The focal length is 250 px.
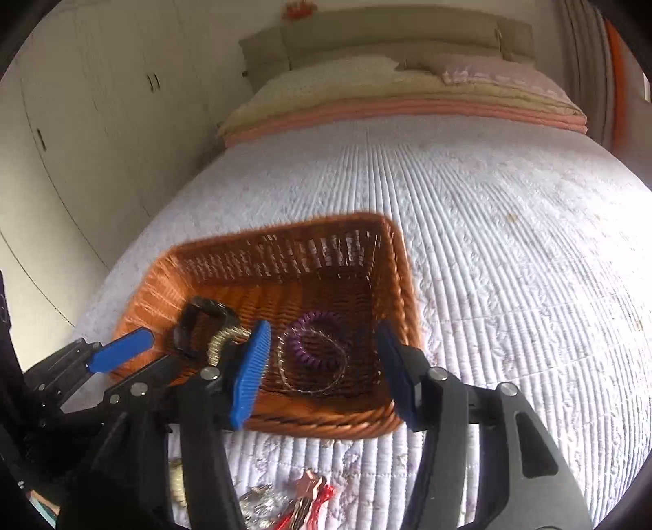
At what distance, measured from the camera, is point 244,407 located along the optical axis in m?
0.072

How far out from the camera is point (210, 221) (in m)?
0.448

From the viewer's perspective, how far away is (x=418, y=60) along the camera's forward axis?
0.927 m

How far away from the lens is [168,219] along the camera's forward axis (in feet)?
1.739

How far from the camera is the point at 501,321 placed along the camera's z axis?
0.608ft

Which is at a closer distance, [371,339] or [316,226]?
[371,339]

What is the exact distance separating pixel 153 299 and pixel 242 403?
0.246 metres

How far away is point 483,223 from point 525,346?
180 millimetres

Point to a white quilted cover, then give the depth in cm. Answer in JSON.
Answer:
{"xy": [509, 265], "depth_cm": 22.5}

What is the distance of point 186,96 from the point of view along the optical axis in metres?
1.291

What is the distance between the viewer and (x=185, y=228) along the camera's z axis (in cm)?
45.8

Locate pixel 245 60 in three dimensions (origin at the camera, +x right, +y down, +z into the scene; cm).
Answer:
(-50.0, -128.8, 113.2)

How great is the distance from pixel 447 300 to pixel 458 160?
35.8 centimetres

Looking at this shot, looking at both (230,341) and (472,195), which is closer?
(230,341)

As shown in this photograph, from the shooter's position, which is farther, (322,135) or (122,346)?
(322,135)

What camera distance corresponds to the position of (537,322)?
0.557 feet

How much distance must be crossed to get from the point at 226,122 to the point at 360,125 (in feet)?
2.009

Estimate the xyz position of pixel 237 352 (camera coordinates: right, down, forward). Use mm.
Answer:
(-34, 34, 90)
